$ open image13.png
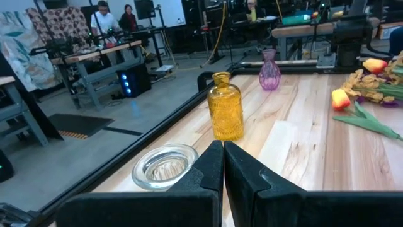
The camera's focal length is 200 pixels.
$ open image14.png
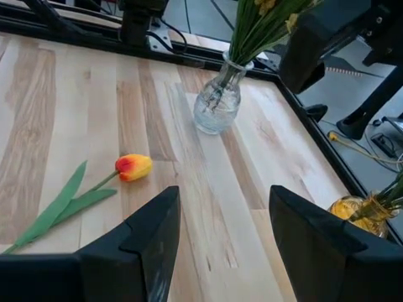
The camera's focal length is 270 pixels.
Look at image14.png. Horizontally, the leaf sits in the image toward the left.
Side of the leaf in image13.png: right.
